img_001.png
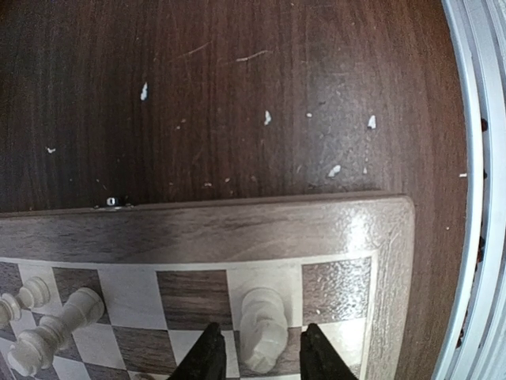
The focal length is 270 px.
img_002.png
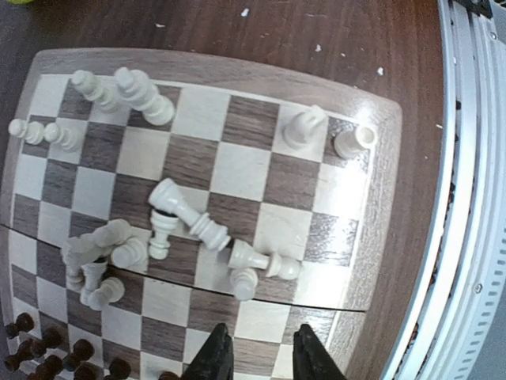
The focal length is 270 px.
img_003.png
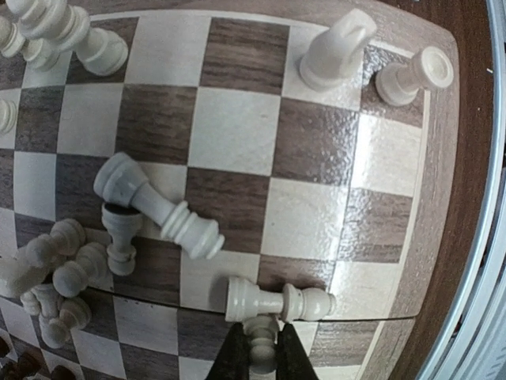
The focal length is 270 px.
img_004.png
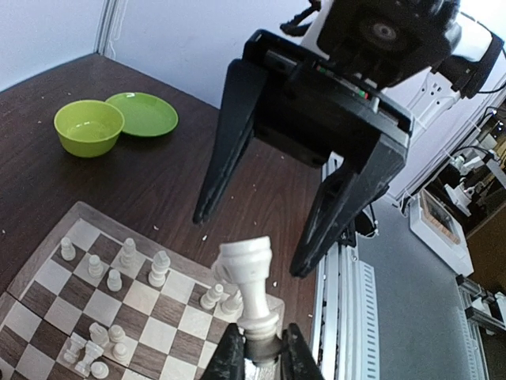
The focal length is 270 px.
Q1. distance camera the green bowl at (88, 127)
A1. ~14 inches

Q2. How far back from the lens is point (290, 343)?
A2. ~3 inches

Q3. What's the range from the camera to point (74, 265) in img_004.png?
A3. ~9 inches

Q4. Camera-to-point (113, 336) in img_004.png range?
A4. ~7 inches

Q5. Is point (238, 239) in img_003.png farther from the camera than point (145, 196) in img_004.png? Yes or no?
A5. no

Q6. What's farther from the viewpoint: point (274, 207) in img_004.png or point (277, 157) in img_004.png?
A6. point (277, 157) in img_004.png

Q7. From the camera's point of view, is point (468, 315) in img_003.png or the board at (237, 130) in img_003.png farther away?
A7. point (468, 315) in img_003.png

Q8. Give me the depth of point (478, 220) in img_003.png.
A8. ~5 inches

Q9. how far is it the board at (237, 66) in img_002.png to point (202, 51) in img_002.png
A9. ~2 inches

